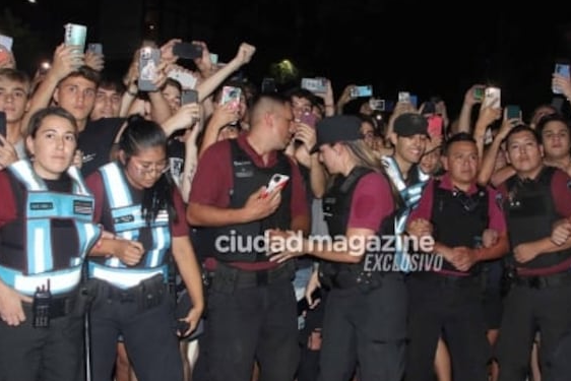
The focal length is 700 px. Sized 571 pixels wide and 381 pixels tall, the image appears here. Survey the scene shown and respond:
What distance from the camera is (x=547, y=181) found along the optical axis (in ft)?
19.5

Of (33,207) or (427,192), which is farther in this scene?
(427,192)

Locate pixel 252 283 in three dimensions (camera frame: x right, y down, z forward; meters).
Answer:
(-0.23, 0.67, 5.06)

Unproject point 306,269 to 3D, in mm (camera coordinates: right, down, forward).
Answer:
(201, 755, 6739)

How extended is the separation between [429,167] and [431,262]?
1.09 metres

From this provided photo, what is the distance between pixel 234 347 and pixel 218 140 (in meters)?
1.68

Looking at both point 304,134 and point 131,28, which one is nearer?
point 304,134

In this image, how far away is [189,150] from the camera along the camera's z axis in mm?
6000

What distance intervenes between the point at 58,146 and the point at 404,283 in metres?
2.73

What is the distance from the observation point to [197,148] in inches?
250

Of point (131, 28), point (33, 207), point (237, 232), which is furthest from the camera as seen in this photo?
point (131, 28)

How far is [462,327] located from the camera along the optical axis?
571 cm

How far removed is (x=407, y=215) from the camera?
5.92 metres

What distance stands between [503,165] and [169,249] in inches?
162

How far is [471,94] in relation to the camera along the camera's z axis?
7.15 metres

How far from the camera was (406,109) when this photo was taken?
7.11 m

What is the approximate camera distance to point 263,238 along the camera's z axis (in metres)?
5.06

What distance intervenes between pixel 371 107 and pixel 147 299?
4.28 metres

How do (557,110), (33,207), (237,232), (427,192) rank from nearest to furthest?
(33,207) < (237,232) < (427,192) < (557,110)

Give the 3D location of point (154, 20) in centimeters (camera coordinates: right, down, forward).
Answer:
(-532, -693, 2881)

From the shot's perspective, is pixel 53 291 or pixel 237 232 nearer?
pixel 53 291

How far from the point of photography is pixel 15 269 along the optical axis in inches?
164

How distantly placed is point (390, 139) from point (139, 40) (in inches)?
923
